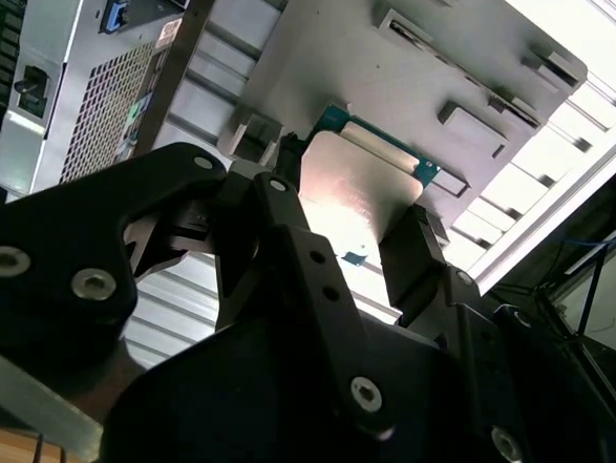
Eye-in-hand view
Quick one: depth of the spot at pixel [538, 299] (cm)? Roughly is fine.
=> 129
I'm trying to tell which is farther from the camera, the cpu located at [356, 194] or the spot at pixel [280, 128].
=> spot at pixel [280, 128]
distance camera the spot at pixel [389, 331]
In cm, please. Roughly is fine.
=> 9
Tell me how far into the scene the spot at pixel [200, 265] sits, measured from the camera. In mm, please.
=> 415
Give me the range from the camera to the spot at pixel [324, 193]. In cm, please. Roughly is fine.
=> 15
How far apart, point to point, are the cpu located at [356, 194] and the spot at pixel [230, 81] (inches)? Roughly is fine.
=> 8
